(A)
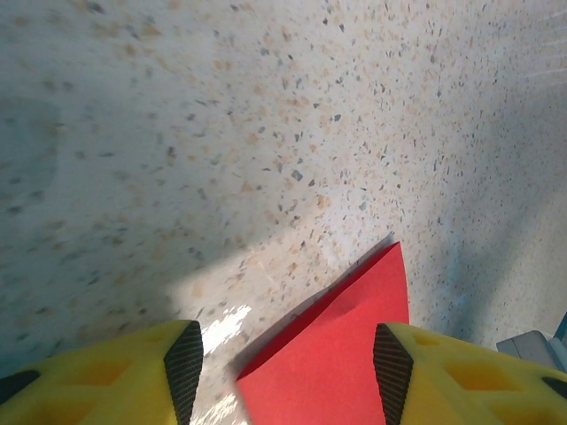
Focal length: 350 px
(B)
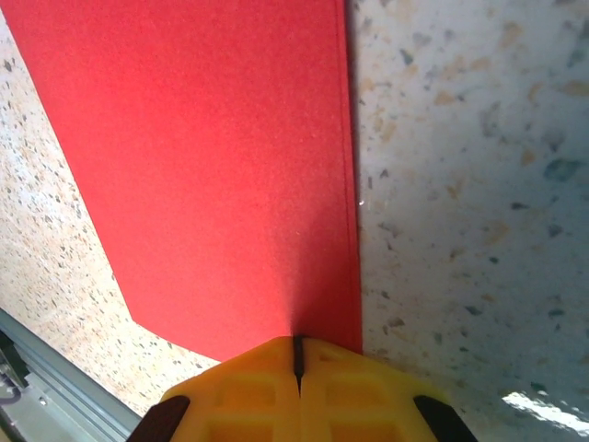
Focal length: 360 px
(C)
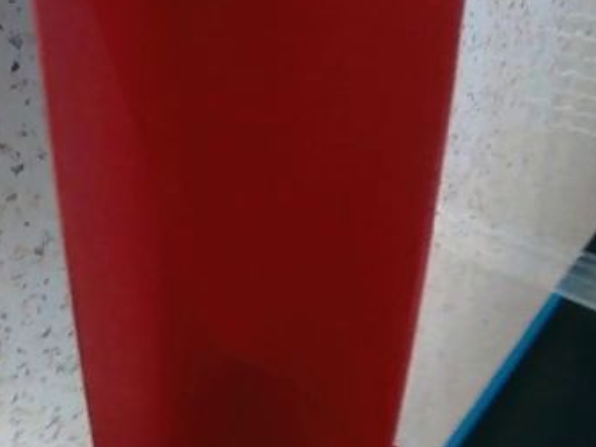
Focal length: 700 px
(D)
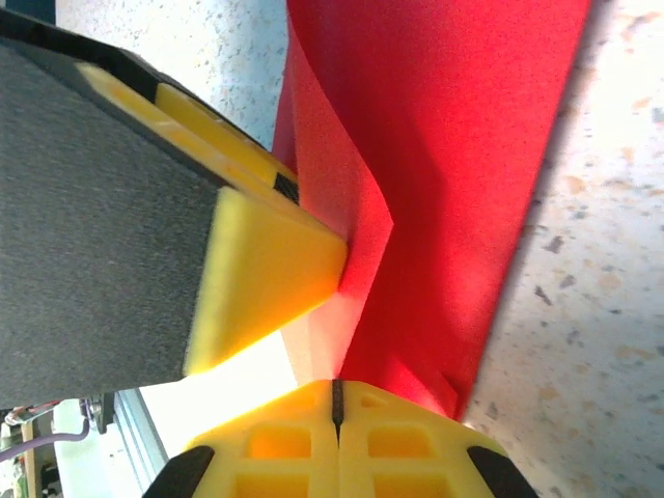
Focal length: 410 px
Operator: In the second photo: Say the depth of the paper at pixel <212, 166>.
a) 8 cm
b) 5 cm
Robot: a
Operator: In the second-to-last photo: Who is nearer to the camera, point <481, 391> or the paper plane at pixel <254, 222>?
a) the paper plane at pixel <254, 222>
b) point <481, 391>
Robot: a
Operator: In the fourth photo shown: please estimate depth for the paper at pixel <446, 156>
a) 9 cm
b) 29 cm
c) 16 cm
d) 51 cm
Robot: a
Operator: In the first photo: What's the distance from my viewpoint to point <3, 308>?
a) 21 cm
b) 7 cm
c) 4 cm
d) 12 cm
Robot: b
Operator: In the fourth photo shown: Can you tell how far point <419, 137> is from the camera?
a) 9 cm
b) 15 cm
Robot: a
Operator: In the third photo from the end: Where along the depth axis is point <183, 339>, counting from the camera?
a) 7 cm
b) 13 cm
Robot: b
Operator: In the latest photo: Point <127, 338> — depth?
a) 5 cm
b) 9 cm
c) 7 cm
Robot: c
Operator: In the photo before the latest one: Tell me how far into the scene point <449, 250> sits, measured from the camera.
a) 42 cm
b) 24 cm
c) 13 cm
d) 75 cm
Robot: a
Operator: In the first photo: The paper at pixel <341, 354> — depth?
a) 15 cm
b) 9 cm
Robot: a
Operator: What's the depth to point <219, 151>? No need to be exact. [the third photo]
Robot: 5 cm
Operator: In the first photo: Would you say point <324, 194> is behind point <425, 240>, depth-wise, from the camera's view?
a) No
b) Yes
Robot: a
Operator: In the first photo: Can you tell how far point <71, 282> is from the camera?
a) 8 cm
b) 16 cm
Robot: a
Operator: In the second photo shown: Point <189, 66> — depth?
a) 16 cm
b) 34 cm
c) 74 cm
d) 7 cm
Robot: d
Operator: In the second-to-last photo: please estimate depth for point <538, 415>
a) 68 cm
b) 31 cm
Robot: a
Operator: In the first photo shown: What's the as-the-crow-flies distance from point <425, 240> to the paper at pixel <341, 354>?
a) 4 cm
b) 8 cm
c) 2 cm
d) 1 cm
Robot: b
